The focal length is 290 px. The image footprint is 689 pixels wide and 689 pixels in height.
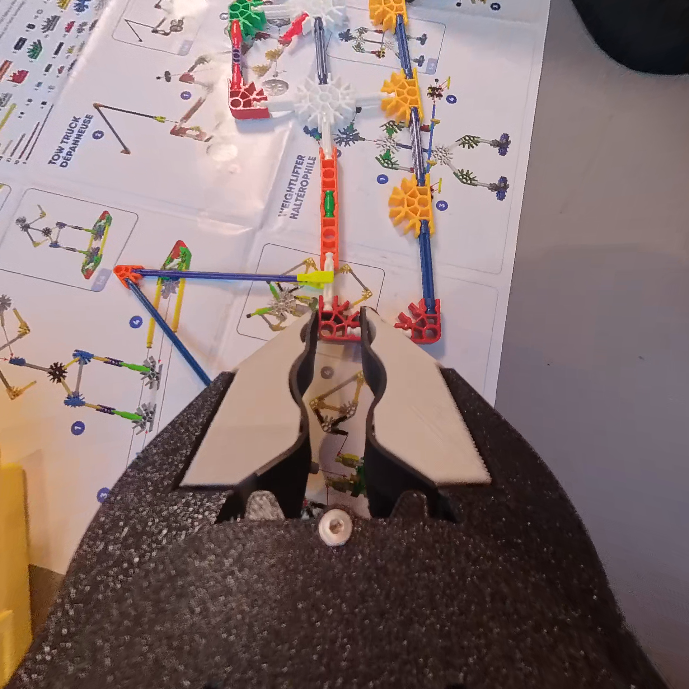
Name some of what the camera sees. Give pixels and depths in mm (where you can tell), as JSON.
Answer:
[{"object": "red connector", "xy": [337, 322], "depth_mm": 154}, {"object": "orange strip", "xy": [330, 209], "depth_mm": 162}, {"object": "small orange connector", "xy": [126, 272], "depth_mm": 157}, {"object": "lime clip", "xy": [317, 279], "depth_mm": 152}, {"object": "long blue rod", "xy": [220, 276], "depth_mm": 157}, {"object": "yellow bin", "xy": [11, 522]}]

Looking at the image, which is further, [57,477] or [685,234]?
[685,234]

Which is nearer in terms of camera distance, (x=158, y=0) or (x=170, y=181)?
(x=170, y=181)

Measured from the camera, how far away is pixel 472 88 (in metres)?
0.186

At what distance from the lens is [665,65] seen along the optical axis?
18.3 cm

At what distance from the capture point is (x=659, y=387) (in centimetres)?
14.7

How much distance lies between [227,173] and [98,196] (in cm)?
7.6

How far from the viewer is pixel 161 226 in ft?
0.548

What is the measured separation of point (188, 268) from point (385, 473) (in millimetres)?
152

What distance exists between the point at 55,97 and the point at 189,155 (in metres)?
0.100

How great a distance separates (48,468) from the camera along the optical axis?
140 millimetres

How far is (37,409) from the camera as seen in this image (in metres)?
0.146

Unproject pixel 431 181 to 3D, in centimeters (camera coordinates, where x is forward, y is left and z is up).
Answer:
(17.3, -5.2, 9.8)

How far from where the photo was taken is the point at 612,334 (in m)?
0.153

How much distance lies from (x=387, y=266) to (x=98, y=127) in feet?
0.657

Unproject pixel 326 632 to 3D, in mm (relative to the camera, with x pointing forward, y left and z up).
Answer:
(41, 3, -40)

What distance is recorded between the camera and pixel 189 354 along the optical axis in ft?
0.488

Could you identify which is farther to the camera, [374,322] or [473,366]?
[473,366]
